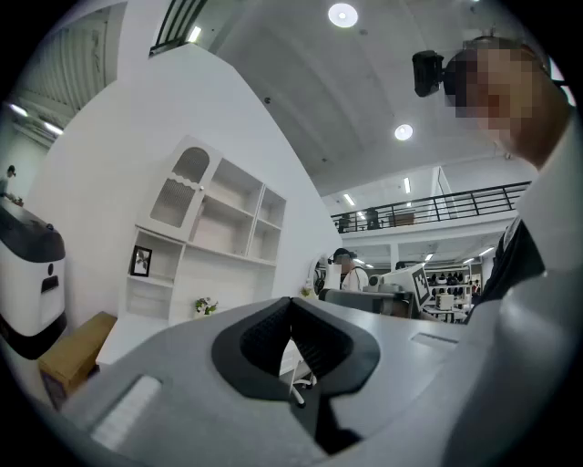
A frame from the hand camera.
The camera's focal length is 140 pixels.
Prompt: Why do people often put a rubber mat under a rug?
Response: A rubber mat helps stop the rug from slipping on the floor.

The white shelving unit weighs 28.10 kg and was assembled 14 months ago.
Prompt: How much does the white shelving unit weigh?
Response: The white shelving unit weighs 28.10 kg.

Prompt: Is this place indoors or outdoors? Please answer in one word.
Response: Indoors

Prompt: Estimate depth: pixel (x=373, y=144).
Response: Depth: 4.00 meters.

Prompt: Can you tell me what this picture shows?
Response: A fisheye view over a grey gripper shows a bright indoor space with a white shelving unit against a white wall, a person close by on the right, and a railed upper level behind.

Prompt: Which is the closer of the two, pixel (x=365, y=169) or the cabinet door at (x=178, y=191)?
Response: The cabinet door at (x=178, y=191), by the look of it.

